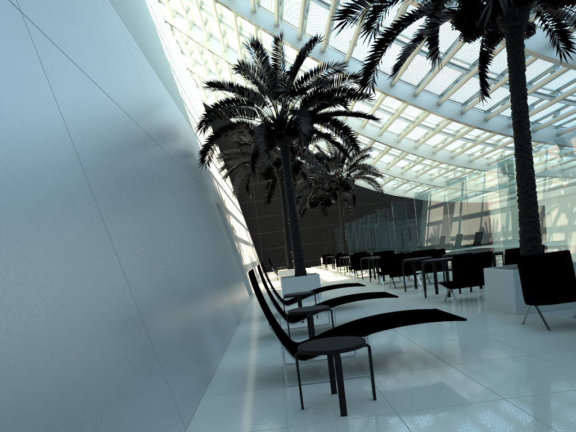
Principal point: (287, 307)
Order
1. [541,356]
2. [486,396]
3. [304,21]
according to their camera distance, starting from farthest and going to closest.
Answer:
1. [304,21]
2. [541,356]
3. [486,396]

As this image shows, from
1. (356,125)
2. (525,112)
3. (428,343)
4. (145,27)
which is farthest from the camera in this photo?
(356,125)

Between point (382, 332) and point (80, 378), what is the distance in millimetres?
5141

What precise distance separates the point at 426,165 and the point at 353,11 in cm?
2225

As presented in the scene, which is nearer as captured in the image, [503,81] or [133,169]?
[133,169]

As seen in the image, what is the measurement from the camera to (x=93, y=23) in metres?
5.93

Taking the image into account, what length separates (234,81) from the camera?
28.4 meters

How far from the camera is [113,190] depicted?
422cm

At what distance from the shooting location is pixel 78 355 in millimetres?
2508

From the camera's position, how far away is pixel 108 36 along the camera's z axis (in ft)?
21.9

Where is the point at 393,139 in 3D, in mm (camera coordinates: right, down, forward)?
(5274, -8403, 24522)

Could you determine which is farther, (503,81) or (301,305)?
(503,81)

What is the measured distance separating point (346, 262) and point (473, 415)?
66.6 ft

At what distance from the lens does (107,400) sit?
8.73 ft

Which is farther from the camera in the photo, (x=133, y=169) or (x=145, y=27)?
(x=145, y=27)

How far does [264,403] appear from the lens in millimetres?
4304

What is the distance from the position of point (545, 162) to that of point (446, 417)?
23.9 feet

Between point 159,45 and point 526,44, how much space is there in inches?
409

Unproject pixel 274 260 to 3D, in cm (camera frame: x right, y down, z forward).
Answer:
(-101, -361, 3763)

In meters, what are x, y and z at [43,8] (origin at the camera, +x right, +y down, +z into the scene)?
(-2.03, -2.48, 4.07)

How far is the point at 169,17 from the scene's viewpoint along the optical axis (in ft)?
77.4

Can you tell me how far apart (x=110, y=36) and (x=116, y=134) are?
276 cm

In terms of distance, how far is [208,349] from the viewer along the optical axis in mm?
5886
